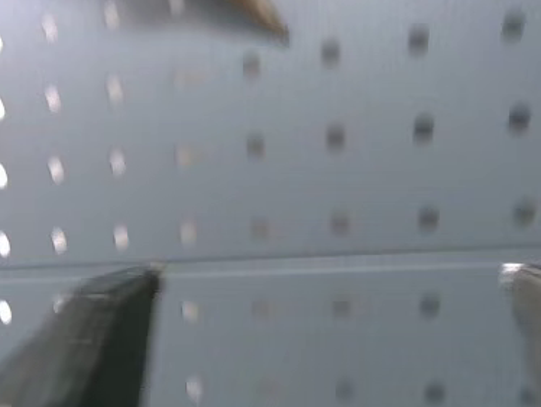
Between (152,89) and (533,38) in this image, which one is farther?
(152,89)

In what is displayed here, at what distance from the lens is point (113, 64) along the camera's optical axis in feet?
0.578

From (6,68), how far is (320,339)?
13.0 cm

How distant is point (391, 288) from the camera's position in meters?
0.160

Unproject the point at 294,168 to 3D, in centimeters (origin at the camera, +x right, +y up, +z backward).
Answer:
(0.7, 1.0, -16.6)

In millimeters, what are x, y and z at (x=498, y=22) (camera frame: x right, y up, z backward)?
(60, 48, -150)

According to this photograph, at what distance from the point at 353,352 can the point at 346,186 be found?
0.048 meters

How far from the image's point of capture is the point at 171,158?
174 mm

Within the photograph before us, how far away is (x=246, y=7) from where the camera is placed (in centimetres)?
16.2

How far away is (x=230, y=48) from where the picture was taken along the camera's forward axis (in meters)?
0.168

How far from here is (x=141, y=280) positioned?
0.092 meters

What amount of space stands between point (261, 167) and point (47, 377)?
0.357ft

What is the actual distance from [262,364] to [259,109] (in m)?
0.075

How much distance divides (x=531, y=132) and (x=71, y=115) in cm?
13.4

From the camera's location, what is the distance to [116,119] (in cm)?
17.7

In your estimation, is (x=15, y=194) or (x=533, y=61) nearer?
(x=533, y=61)

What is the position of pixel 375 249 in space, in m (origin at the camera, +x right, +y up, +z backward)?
(0.030, -0.013, -0.162)

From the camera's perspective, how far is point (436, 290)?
0.157 m

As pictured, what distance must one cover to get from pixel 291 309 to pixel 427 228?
0.150 feet

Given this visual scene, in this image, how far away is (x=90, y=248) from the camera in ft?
0.590
